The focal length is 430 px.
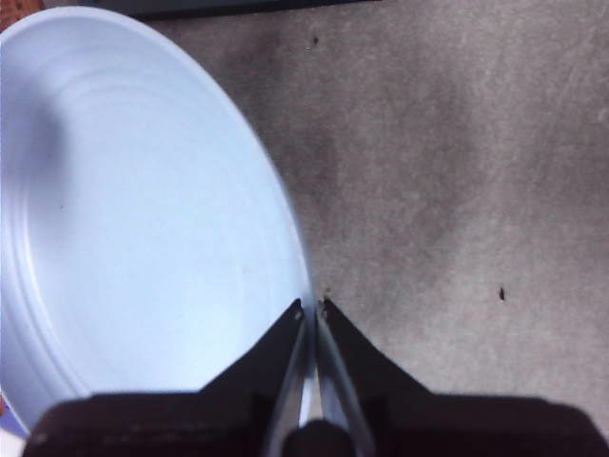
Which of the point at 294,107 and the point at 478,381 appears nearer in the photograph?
the point at 478,381

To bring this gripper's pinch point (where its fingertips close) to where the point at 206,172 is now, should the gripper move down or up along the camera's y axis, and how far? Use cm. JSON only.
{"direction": "up", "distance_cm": 4.6}

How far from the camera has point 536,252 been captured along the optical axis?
19.7 cm

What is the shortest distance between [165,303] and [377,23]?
0.586 ft

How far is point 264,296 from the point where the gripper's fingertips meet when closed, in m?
0.030

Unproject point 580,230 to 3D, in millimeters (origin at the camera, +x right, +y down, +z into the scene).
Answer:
(118, 2, 190)

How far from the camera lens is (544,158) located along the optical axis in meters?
0.196

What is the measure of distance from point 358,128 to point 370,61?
3.6cm

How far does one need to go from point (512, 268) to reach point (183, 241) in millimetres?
149

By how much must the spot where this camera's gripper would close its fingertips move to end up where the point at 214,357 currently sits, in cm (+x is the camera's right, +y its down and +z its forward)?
(-3.9, 2.7, 4.1)

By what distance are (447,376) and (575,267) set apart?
0.078 metres

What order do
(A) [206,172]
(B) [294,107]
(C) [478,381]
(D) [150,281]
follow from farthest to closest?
(B) [294,107] → (C) [478,381] → (D) [150,281] → (A) [206,172]

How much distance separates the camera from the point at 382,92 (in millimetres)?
230

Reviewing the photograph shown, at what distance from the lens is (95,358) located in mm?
204

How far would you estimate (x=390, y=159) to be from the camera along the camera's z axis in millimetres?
227

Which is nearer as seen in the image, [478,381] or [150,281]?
[150,281]

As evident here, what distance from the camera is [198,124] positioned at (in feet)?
0.506

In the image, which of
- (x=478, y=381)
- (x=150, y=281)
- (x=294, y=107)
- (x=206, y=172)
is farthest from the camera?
(x=294, y=107)

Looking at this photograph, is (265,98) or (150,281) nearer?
(150,281)

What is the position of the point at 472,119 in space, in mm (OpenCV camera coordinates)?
(78, -52, 210)

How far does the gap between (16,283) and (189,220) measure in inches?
4.26

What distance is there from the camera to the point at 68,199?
0.194 m

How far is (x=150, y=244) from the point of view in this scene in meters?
0.179

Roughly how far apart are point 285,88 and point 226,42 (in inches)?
2.15

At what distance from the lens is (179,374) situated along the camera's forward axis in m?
0.185

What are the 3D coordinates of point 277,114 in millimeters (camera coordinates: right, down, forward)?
(-21, -67, 257)

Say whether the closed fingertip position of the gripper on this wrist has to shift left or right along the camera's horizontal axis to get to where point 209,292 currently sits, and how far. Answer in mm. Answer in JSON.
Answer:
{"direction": "left", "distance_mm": 41}
